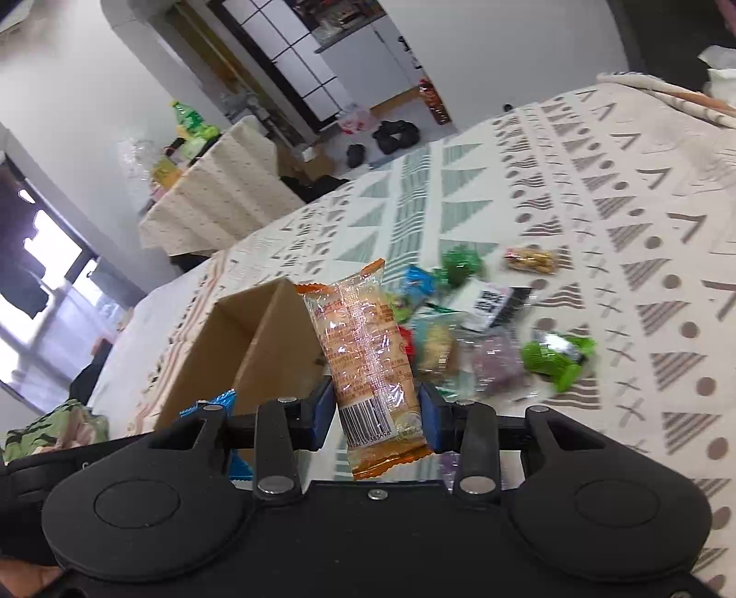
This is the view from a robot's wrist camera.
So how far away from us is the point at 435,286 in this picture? 343 millimetres.
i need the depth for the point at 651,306 204 millimetres.
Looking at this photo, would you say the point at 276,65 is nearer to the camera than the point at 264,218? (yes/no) No.
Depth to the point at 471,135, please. 527 millimetres.
